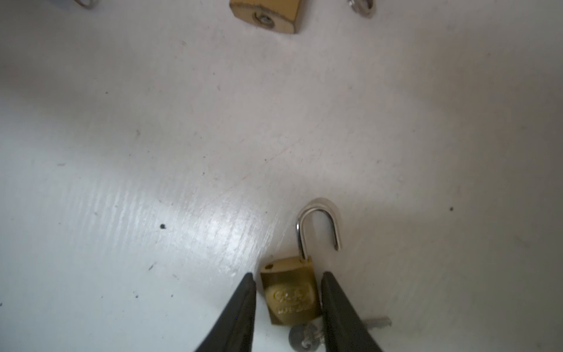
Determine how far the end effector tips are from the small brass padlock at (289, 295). 0.9 cm.
